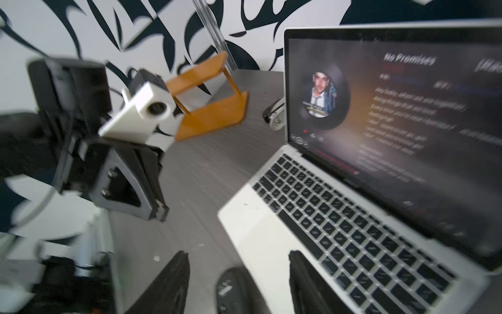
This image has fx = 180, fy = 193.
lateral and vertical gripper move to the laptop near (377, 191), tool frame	Right 18.9 centimetres, down 6.0 centimetres
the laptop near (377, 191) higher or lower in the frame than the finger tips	Higher
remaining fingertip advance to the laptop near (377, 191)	14.0 centimetres
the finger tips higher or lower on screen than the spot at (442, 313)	Higher
